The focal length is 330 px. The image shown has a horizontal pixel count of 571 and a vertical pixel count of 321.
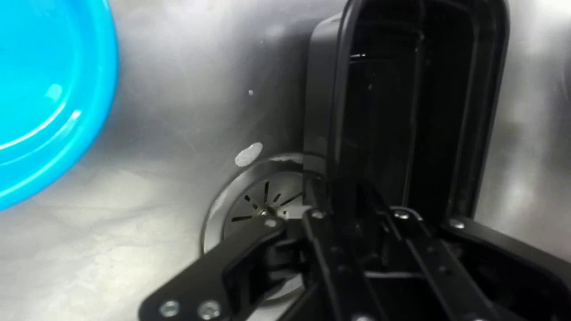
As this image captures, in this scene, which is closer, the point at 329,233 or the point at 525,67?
the point at 329,233

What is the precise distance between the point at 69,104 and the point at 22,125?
0.78 inches

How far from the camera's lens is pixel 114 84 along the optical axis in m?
0.120

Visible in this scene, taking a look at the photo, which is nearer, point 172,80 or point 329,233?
point 329,233

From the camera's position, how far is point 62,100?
0.137 metres

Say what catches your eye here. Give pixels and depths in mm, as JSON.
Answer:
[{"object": "black bowl", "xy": [392, 112], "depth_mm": 227}, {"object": "metal sink", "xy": [178, 102], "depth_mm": 170}]

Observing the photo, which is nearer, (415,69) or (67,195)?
(67,195)

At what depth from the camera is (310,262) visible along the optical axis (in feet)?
0.351

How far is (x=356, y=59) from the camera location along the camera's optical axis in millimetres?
204

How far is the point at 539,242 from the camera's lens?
351 millimetres

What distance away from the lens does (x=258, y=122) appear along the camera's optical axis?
0.639 feet

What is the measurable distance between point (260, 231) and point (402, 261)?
0.160ft

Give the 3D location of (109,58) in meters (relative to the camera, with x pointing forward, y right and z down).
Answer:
(0.115, -0.061, -0.036)

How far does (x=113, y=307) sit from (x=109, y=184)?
75 millimetres

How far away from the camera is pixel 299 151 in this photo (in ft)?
0.706

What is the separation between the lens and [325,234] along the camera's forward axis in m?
0.109

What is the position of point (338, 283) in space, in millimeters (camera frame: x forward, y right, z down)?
(82, 13, 30)

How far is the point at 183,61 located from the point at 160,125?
0.114 ft
